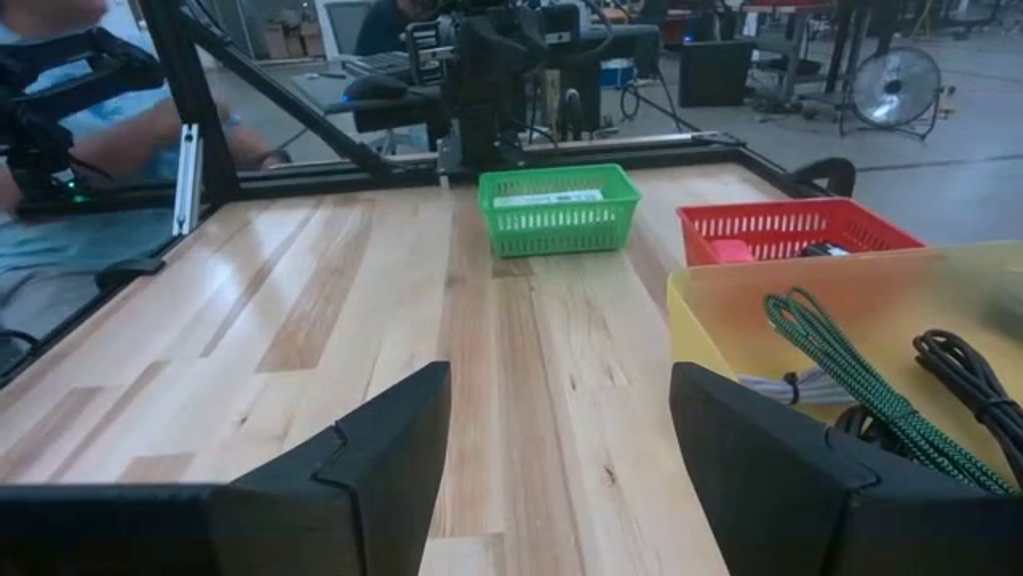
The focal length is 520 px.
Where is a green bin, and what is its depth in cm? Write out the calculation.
Position in the image: (560, 226)
Opposite edges: (484, 216), (634, 205)
Size in the image = sqrt((634 - 484)**2 + (216 - 205)**2) = 150 px
Actual size ~ 13.9 cm
Depth = focal length * actual size / size in the image = 520 * 13.9 / 150 = 48.2 cm
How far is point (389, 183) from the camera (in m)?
0.731
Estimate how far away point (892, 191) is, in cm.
278.5
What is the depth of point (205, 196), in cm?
70.6
